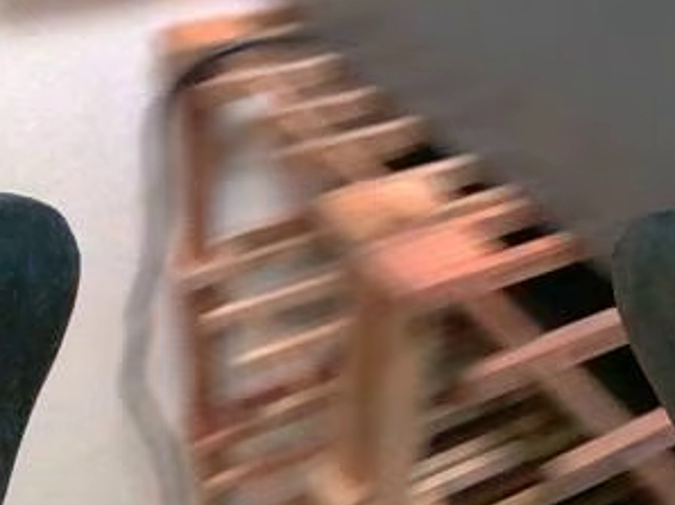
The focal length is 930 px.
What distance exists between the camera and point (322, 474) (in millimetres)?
535

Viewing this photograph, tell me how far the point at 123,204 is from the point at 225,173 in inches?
2.90

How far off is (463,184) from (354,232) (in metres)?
0.071

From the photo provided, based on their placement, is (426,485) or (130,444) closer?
(426,485)

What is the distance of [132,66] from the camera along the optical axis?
580 mm

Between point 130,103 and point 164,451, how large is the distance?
0.343m

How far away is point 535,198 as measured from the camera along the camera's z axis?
0.426 metres

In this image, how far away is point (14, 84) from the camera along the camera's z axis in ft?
1.799

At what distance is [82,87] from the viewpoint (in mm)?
572

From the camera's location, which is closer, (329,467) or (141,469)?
(329,467)

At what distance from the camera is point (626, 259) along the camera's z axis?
10.7 cm

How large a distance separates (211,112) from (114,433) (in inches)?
12.34

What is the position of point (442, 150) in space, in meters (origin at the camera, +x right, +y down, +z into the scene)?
(0.053, -0.052, 0.478)

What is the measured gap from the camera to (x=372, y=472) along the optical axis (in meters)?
0.497

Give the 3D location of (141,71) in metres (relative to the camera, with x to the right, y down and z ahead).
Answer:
(-0.127, -0.116, 0.585)

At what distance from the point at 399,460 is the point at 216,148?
0.815 feet

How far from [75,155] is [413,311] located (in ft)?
0.968

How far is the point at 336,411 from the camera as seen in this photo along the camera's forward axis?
505 mm

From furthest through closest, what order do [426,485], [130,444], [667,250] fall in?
1. [130,444]
2. [426,485]
3. [667,250]

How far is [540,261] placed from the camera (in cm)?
41.0

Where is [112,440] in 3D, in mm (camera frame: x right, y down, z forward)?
(-186, 154, 774)

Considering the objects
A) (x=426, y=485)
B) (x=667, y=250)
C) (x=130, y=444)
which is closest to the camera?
(x=667, y=250)
